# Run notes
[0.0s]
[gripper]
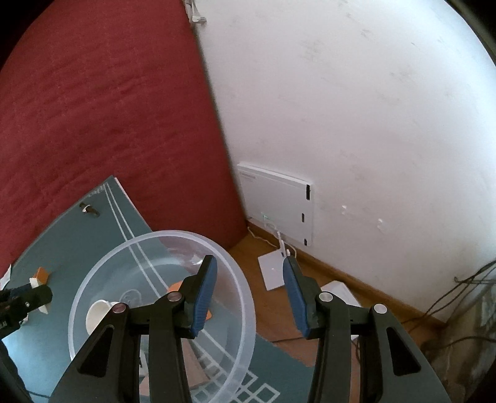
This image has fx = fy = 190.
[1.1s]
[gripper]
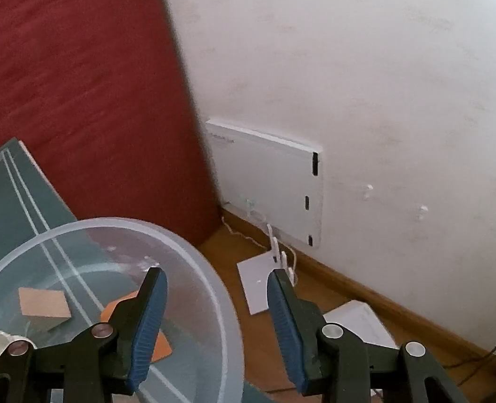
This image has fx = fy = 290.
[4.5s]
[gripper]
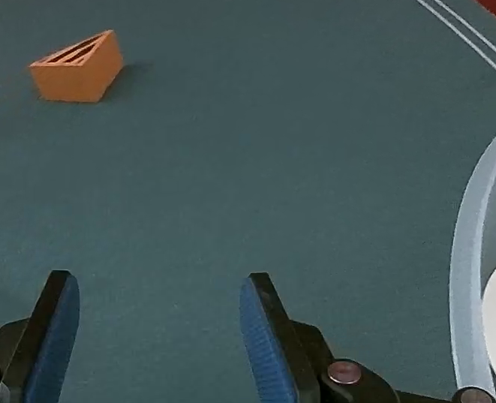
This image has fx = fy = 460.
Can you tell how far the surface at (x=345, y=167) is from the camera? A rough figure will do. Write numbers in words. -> Twenty-two centimetres
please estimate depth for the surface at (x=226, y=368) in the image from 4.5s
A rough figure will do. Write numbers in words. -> Sixteen centimetres
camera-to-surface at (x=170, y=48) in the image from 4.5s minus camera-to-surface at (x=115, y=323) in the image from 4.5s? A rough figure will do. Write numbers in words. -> Thirteen centimetres
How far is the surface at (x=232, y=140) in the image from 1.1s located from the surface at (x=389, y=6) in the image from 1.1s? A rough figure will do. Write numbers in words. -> Sixty centimetres
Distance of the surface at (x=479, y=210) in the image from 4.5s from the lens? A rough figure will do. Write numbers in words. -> Fifteen centimetres
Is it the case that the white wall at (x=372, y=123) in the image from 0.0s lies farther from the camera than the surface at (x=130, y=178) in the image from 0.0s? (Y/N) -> N
